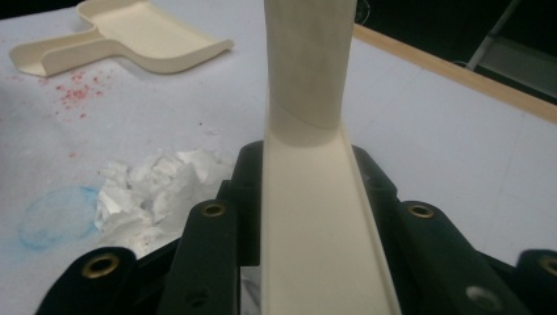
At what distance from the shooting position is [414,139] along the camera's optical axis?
266mm

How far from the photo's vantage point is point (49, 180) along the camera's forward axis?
193 mm

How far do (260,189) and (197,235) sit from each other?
24mm

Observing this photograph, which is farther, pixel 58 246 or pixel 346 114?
pixel 346 114

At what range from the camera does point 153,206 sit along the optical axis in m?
0.181

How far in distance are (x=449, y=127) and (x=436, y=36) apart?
151.9cm

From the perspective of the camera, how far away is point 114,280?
0.055m

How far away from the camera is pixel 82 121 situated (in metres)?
0.234

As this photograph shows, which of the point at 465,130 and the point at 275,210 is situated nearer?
the point at 275,210

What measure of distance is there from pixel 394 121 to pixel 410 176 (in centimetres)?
7.1

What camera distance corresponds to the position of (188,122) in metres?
0.247

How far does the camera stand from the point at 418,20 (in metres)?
1.571

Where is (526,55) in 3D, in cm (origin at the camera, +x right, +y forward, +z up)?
(109.7, 125.4, 44.9)

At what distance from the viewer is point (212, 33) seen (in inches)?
14.29

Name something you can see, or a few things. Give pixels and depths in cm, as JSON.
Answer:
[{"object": "handle", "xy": [309, 131], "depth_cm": 9.1}]

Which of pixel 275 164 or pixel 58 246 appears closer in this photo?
pixel 275 164

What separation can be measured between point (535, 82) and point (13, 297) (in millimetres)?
1776

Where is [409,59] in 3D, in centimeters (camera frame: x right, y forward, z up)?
(19.1, 41.3, 14.2)
